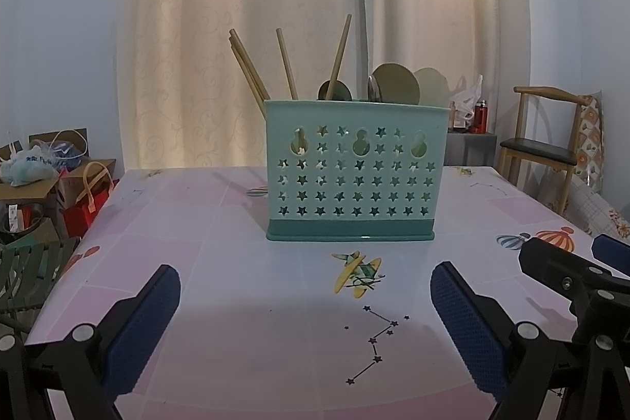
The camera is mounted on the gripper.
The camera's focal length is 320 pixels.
(1) How wide is the teal star-punched plastic basket near (351, 170) from the gripper's point of view? (Unit: centimetres)
Solution: 18.8 centimetres
(2) How far is the teal star-punched plastic basket near (351, 170) from me, looking through this camera? (Unit: centimetres)
Solution: 32.4 centimetres
